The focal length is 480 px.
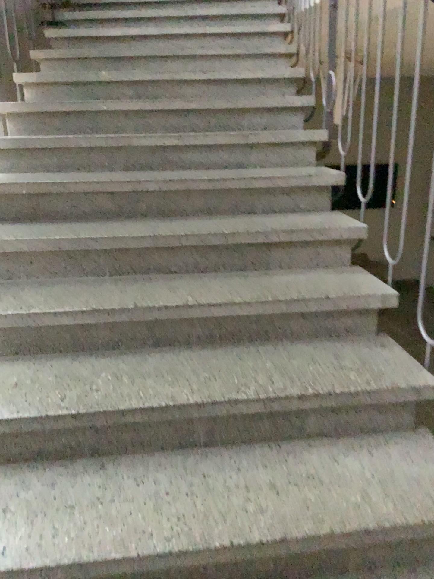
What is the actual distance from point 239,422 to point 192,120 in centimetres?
167

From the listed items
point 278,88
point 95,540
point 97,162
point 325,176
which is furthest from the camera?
point 278,88

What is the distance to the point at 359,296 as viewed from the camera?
5.18 ft

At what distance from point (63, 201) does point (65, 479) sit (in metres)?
1.16

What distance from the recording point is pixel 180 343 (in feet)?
5.09

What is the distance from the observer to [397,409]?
1.33 meters

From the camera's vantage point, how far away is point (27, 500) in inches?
45.1

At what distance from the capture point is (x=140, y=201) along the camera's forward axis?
198 centimetres

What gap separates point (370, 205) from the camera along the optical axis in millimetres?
1851

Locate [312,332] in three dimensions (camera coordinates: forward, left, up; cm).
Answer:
(156, -31, -16)

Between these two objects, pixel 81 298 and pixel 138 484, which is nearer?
pixel 138 484

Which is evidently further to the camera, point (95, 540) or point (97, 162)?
point (97, 162)

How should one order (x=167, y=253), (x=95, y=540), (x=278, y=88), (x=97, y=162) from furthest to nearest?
(x=278, y=88), (x=97, y=162), (x=167, y=253), (x=95, y=540)

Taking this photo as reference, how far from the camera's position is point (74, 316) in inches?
57.3

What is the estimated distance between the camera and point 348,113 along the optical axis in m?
1.89

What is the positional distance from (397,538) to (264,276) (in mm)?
909

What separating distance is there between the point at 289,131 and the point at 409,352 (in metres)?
1.24

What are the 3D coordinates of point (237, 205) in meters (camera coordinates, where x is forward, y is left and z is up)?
(2.00, -0.09, 0.32)

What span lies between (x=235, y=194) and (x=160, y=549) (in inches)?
53.8

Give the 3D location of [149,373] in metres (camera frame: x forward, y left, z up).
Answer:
(1.41, 0.20, -0.26)

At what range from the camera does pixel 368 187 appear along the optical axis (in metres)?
1.84

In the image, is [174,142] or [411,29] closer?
[411,29]

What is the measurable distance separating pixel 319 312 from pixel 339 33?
3.91 feet
